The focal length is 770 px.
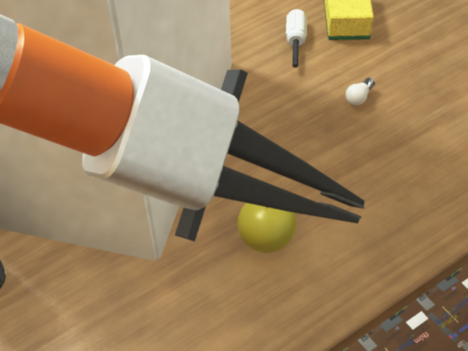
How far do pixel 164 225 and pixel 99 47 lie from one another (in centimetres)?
27.2

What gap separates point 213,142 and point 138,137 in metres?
0.044

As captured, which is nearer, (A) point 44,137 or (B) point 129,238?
(A) point 44,137

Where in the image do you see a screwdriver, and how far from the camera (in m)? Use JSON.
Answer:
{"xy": [296, 32], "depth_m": 1.009}

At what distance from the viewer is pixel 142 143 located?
379 millimetres

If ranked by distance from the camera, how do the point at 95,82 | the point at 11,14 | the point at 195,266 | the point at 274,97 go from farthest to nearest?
1. the point at 274,97
2. the point at 195,266
3. the point at 11,14
4. the point at 95,82

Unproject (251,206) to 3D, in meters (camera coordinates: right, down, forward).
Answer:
(0.018, 0.032, 0.798)

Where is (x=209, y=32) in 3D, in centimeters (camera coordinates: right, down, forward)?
(-2.7, -15.9, 85.9)

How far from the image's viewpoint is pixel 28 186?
772mm

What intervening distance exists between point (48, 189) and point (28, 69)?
43.9cm

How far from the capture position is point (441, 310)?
5.527 ft

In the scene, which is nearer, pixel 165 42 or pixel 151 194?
pixel 151 194

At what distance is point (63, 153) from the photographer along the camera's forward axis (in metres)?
0.713

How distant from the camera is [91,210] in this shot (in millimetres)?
777

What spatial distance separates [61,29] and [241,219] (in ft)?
0.976

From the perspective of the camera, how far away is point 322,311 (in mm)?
779

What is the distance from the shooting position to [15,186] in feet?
2.549

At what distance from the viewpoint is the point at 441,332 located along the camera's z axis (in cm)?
165.2
